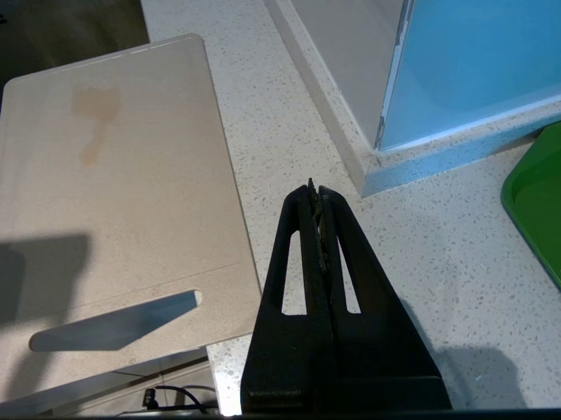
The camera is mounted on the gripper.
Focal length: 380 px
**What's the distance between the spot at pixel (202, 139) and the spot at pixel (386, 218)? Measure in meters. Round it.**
That's roughly 0.21 meters.

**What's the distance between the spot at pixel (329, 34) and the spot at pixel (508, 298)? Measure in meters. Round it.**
That's roughly 0.27 meters.

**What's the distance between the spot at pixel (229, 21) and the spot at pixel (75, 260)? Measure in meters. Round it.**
That's roughly 0.35 meters.

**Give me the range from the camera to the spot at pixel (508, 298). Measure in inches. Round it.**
Looks like 12 inches.

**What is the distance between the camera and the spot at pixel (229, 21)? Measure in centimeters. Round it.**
Estimated at 49 centimeters.

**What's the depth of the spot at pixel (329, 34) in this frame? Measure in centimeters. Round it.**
The camera is 33 centimeters from the spot at pixel (329, 34).

